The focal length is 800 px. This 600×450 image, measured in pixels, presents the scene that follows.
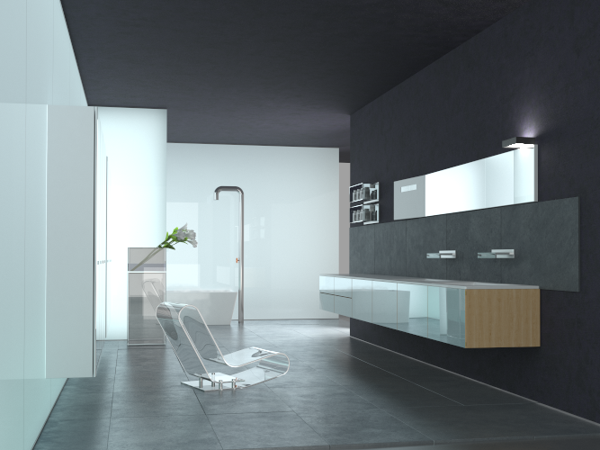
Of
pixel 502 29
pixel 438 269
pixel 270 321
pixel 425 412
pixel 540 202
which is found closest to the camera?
pixel 425 412

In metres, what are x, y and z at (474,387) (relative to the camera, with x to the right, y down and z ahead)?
(1.81, 1.68, 8.25)

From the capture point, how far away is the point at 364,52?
9588 millimetres

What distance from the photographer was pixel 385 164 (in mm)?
11860

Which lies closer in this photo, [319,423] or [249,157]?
[319,423]

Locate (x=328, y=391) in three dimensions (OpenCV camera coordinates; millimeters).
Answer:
(289, 1669, 7978)

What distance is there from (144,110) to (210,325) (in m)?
4.77

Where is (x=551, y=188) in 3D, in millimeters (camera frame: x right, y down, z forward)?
(2263, -326, 7212)

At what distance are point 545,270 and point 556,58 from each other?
6.21ft

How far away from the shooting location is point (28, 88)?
17.2 ft

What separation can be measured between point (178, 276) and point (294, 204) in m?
2.96

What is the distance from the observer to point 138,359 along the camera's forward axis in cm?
1040

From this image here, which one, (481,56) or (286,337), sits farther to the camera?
(286,337)

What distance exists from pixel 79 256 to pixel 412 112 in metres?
5.70

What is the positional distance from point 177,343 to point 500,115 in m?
4.05

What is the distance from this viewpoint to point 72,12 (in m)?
8.00

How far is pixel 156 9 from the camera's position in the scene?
7925 mm

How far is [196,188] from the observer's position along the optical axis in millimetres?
16981

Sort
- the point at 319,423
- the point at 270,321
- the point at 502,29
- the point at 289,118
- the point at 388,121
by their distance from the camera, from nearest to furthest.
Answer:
the point at 319,423 → the point at 502,29 → the point at 388,121 → the point at 289,118 → the point at 270,321

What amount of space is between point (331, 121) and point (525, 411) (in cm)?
835

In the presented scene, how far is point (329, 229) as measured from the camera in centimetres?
1757

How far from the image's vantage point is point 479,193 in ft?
28.2

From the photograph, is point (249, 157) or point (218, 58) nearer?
point (218, 58)
